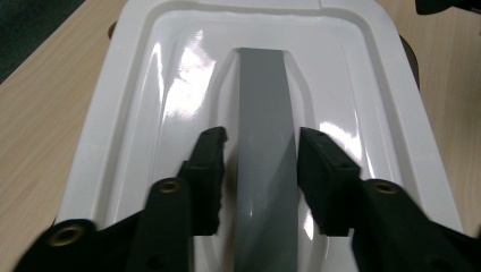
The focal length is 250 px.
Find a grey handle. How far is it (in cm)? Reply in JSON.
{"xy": [264, 147], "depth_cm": 9.4}
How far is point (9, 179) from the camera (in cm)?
24.6
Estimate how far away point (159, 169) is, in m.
0.107
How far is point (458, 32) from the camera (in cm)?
34.7
